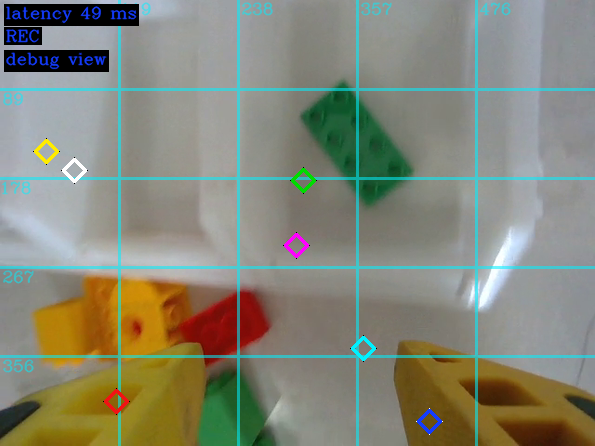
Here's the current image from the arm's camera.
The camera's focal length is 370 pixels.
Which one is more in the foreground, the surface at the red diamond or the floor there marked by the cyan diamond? surface at the red diamond
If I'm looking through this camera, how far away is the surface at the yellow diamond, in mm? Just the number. 199
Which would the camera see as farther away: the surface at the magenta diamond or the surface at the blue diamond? surface at the magenta diamond
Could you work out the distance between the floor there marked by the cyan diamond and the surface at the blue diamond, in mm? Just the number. 158
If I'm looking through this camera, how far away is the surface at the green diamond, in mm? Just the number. 225
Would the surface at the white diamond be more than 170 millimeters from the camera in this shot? yep
